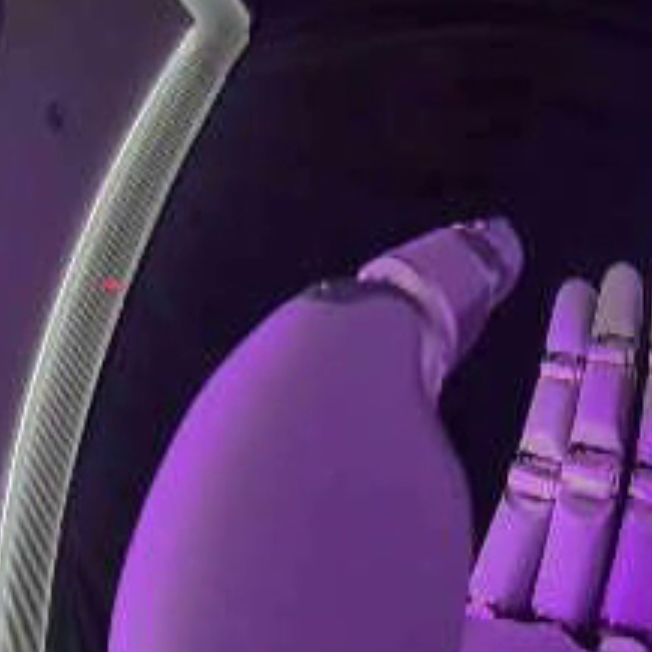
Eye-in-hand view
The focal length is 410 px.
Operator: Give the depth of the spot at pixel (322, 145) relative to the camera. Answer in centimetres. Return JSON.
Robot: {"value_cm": 106.3}
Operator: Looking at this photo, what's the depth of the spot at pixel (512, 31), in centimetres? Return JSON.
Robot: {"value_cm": 86.5}
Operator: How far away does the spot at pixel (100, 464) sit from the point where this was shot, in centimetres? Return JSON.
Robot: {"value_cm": 117.2}
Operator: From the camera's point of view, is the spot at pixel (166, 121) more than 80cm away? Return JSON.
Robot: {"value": true}
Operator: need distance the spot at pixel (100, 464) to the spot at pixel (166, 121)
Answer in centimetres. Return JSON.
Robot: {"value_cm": 98.7}
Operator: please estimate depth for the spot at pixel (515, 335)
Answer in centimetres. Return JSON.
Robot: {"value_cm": 61.4}
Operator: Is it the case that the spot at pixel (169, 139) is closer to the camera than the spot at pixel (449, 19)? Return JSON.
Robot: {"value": false}
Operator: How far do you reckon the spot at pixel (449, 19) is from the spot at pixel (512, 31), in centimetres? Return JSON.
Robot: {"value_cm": 20.6}
